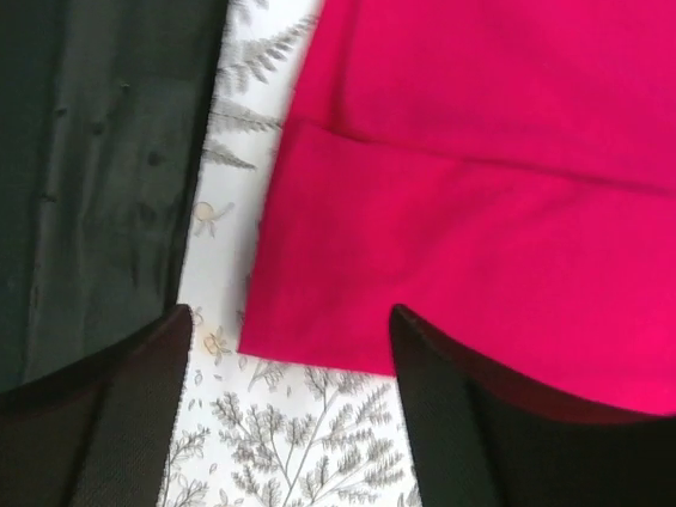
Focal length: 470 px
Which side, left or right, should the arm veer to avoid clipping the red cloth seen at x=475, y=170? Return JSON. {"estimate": "left"}
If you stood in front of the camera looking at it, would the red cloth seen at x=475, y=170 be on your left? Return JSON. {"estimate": "yes"}
